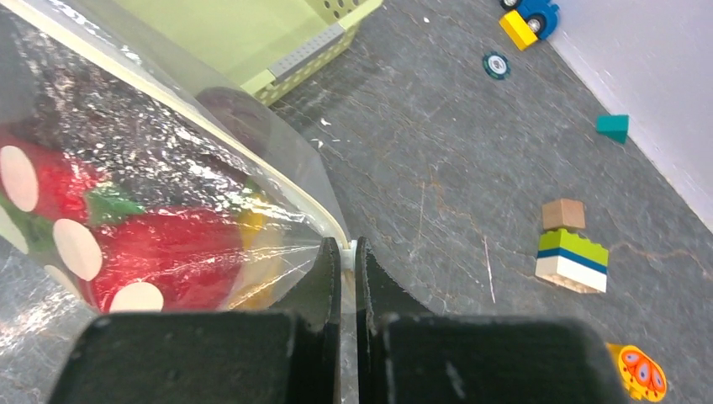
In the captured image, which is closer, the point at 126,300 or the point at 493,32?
the point at 126,300

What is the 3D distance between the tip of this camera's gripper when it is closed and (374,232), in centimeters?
21.0

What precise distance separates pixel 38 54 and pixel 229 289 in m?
0.115

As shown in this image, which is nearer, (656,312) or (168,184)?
(168,184)

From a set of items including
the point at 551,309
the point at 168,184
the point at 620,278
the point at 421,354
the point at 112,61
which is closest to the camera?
the point at 421,354

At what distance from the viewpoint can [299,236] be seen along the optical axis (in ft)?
0.502

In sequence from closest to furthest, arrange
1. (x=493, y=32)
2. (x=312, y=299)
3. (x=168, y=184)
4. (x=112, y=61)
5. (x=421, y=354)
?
1. (x=421, y=354)
2. (x=312, y=299)
3. (x=112, y=61)
4. (x=168, y=184)
5. (x=493, y=32)

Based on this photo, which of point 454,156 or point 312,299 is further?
point 454,156

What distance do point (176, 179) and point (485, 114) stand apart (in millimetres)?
382

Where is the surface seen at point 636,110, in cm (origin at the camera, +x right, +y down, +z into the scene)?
(39.1, -12.8, 49.9)

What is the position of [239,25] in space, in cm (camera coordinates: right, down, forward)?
(-11.9, -18.3, 37.2)

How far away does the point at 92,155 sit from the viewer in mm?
148

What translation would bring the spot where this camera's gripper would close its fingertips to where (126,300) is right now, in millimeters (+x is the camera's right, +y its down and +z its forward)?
(-99, 26, 10)

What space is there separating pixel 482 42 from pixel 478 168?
17.8cm

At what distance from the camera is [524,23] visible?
0.476 m

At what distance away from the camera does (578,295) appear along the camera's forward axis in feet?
1.338

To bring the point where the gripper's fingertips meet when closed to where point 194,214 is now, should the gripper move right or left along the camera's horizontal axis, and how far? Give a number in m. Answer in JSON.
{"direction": "left", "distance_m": 0.066}

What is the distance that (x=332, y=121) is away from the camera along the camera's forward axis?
0.376m

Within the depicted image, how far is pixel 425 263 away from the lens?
14.35 inches

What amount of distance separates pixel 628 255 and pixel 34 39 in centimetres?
56.6

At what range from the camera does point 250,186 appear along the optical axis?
14.5 cm

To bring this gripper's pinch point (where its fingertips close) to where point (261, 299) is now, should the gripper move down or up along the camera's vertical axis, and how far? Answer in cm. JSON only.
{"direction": "down", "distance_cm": 2.4}

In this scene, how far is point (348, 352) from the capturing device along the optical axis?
0.070 meters

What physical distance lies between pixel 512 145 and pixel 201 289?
394 mm

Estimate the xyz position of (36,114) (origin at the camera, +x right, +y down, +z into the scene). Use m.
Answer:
(-0.129, -0.036, 0.146)

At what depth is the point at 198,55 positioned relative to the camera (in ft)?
1.149

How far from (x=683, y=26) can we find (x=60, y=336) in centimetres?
68.6
